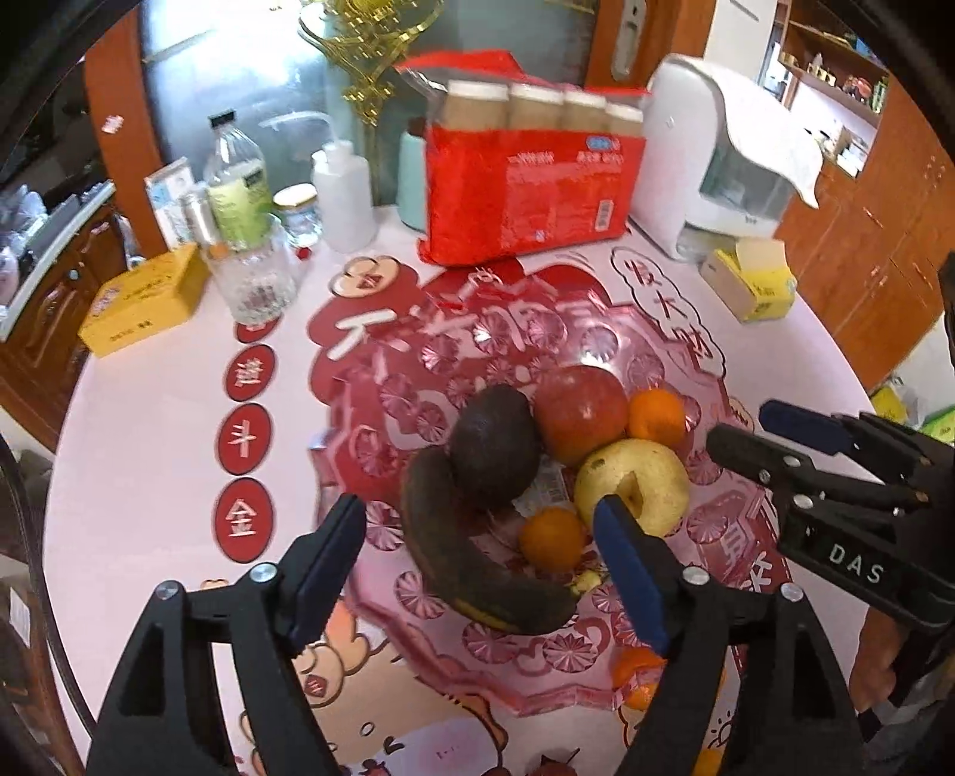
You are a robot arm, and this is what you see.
[request] A vertical partition drawn in the image halfway between the small orange @ (658,416) and the dark avocado @ (495,451) splits the picture in two. Which part holds the dark avocado @ (495,451): right or left?
[reply] Left
[request] To guide a person at the camera from the dark avocado @ (495,451) to the small orange @ (658,416), do I say go right or left?
[reply] Right
[request] Would the yellow box @ (754,281) be on the right or left hand side of a person facing the camera head-on?
[reply] Left
[request] If the image were cropped to keep only x < width / 2, would the yellow box @ (754,281) be cut out?
[reply] Yes
